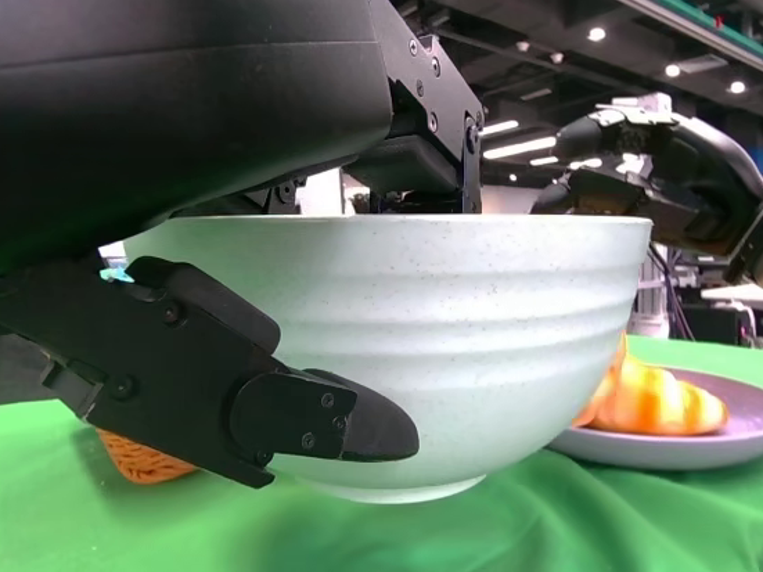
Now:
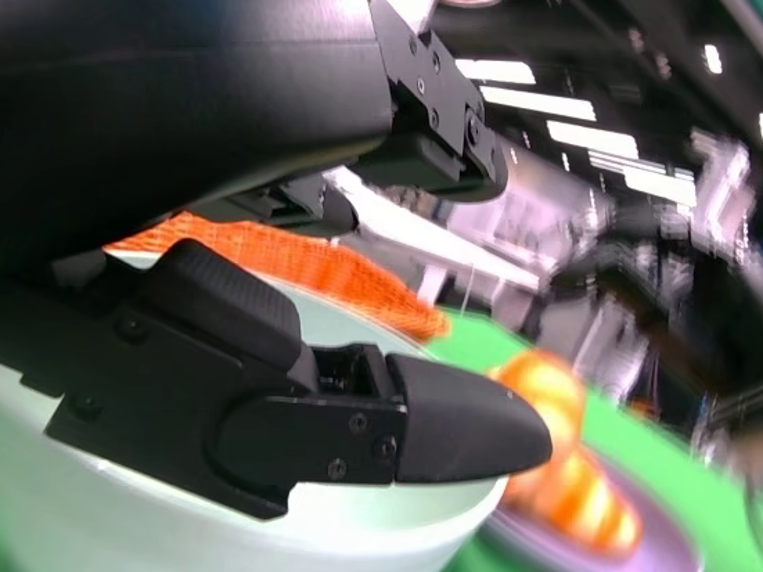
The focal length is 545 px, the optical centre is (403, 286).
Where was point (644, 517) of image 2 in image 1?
[722, 394]
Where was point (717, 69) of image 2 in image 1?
[602, 39]
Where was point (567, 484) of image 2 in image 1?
[633, 382]
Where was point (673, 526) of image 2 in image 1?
[752, 389]
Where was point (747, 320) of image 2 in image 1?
[713, 166]
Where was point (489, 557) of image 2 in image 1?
[594, 469]
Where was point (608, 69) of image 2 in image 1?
[514, 83]
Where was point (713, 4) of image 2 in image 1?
out of view
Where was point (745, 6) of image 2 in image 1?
out of view
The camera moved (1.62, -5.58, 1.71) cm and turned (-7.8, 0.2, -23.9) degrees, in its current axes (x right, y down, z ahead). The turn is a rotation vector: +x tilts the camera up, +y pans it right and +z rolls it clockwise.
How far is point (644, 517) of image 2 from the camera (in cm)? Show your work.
Same point in image 1: (722, 394)
Lens distortion: small
Corrected for the turn = (722, 394) rotated by (7.8, -0.2, 23.9) degrees = (656, 435)
Parallax in y = 435 - 517 = -82 px
Pixels from centre = 435 - 286 = 149 px
Depth = (focal length * move down - pixels from centre * move ahead) / parallax = (545 * (-5.58) - 149 * 1.71) / (-82) = (-3041.1 - 254.79) / (-82) = -3295.89 / (-82) = 40.2 cm
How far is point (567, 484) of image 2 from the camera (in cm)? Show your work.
Same point in image 1: (633, 382)
Lens distortion: small
Corrected for the turn = (633, 382) rotated by (7.8, -0.2, 23.9) degrees = (583, 391)
Parallax in y = 391 - 484 = -93 px
Pixels from centre = 391 - 286 = 105 px
Depth = (focal length * move down - pixels from centre * move ahead) / parallax = (545 * (-5.58) - 105 * 1.71) / (-93) = (-3041.1 - 179.55) / (-93) = -3220.65 / (-93) = 34.6 cm
